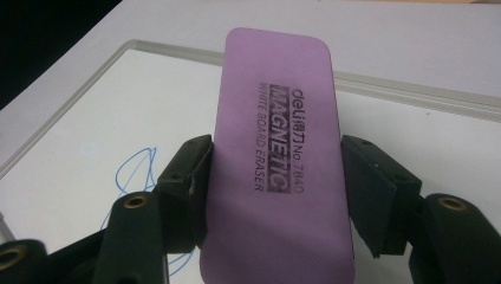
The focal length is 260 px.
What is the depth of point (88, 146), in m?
0.27
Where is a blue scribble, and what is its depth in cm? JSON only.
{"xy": [143, 156], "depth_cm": 23.0}
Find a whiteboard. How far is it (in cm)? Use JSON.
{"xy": [143, 107], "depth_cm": 26.9}
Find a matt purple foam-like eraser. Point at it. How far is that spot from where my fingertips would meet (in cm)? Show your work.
Where the fingertips would meet: pixel (270, 156), depth: about 11.2 cm
Matt purple foam-like eraser: pixel (277, 240), depth: about 7.7 cm
Ahead = object depth - fingertip depth = 7.7 - 11.2 = -3.5 cm
Right of the fingertips: about -0.1 cm
Down from the fingertips: about 2.3 cm
Total distance = sqrt(ahead^2 + right^2 + down^2) = sqrt((-3.5)^2 + (-0.1)^2 + 2.3^2) = 4.2 cm
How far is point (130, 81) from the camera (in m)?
0.30
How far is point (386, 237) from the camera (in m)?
0.07
